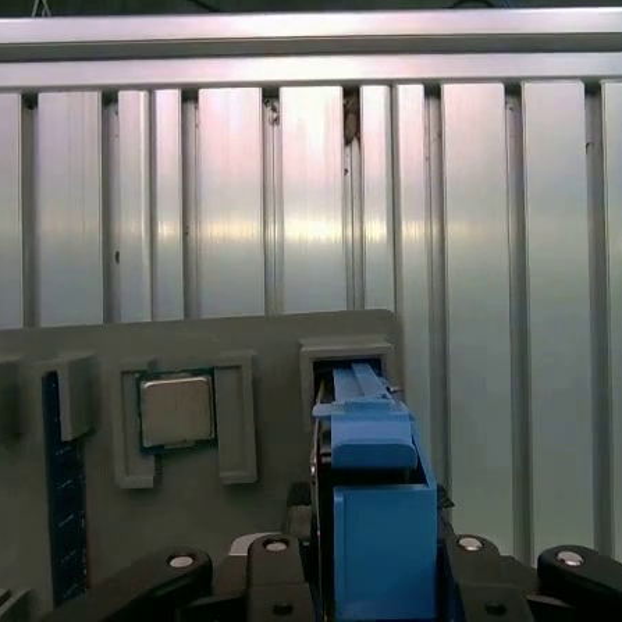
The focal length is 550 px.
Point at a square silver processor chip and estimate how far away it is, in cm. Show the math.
Pixel: (178, 400)
Edge pixels: (174, 375), (178, 446)
Size in pixels = sqrt((178 - 174)^2 + (446 - 375)^2) = 71 px
Physical size ≈ 3.3 cm
Depth = focal length * physical size / size in pixels = 550 * 3.3 / 71 = 25.6 cm
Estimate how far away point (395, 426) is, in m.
0.122
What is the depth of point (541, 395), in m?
0.271
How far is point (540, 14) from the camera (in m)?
0.272
